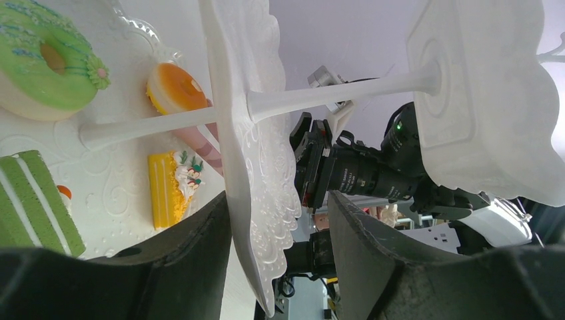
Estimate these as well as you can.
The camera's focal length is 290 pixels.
I need the approach-axis distance from the fingertips to the green donut. Report lengths in cm. Number only.
=> 8.3
Say how far the tool tip is from the green cake slice. Report lengths in cm. Number only.
=> 12.9
left or right to line up w/ the green donut?
=> left
